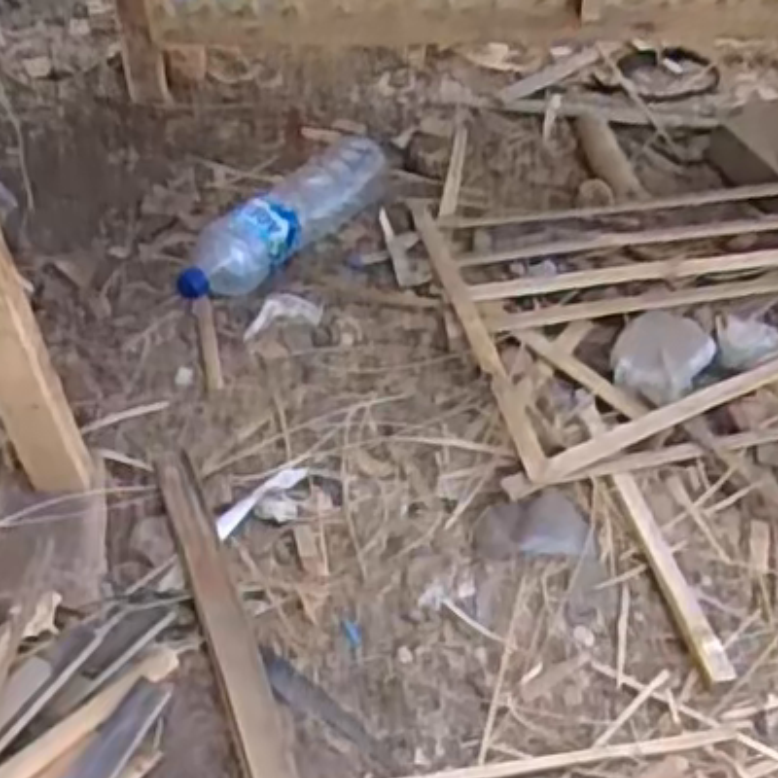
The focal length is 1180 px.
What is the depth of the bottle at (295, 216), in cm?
136.0
